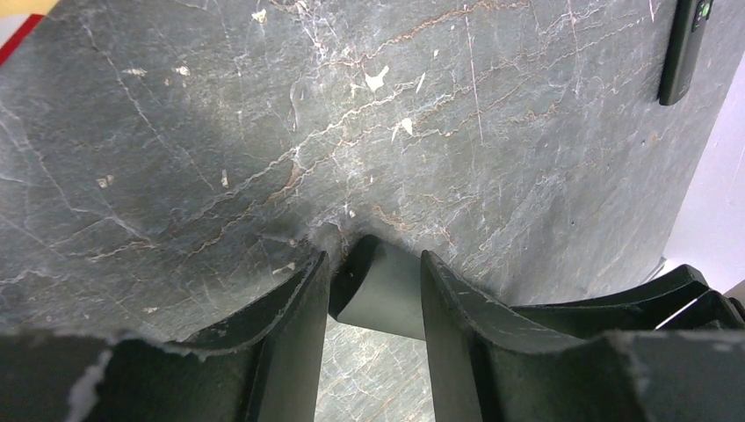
Query: tcp to the plain black remote along the approach axis, how far
Result: Approx. 8.1 inches.
Query: What left-right shift would put the TCP in line with the plain black remote?
Result: That's 10.1 inches to the right.
